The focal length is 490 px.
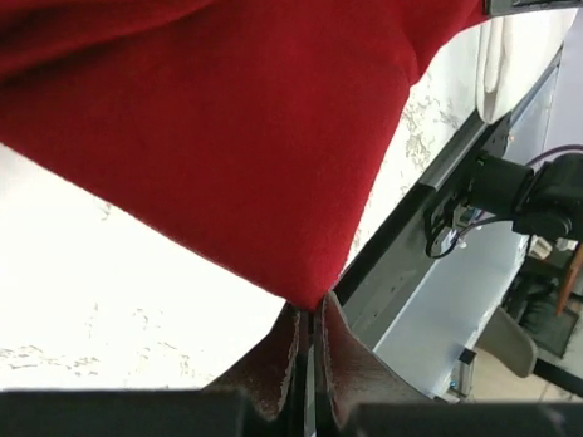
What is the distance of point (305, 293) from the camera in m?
0.141

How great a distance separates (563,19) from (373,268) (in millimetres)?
359

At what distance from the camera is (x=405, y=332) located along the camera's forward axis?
59.0cm

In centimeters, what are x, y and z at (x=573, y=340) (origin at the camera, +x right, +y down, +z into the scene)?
(223.2, 96.9, 373.2)

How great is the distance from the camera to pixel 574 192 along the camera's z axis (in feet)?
1.505

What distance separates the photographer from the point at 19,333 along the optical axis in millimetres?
204

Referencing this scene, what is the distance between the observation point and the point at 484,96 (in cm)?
50.2

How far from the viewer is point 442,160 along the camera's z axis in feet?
1.630

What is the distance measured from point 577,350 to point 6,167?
14.219 feet

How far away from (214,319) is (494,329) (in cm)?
274.8

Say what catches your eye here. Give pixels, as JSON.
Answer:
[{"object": "cloth", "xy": [223, 99]}]

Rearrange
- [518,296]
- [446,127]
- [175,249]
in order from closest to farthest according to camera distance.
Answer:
[175,249] < [446,127] < [518,296]

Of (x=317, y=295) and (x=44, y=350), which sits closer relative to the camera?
(x=317, y=295)

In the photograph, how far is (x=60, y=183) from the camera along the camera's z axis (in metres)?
0.196

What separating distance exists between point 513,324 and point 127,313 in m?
2.828

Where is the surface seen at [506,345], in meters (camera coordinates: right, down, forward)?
(1.206, 0.714, 2.665)

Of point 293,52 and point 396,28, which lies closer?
point 293,52

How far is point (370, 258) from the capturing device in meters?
0.450
